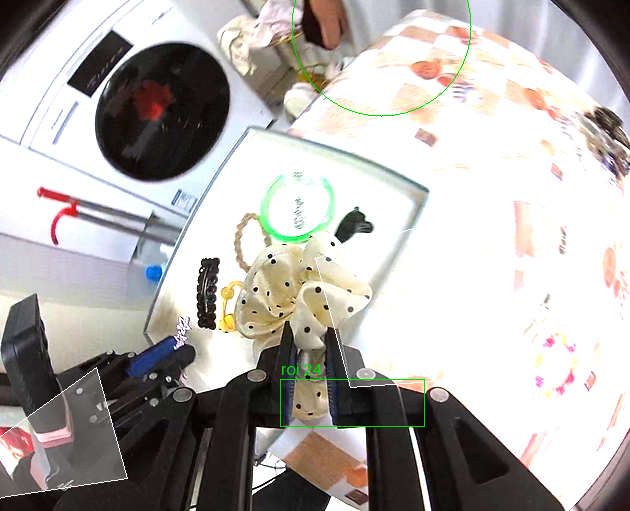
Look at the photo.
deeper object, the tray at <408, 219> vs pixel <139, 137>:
pixel <139, 137>
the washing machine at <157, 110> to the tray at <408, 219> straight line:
770 mm
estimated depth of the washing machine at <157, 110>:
512 mm
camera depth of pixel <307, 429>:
204 mm
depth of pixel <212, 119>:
711 mm
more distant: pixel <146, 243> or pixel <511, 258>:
pixel <146, 243>
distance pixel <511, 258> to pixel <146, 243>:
1062 mm
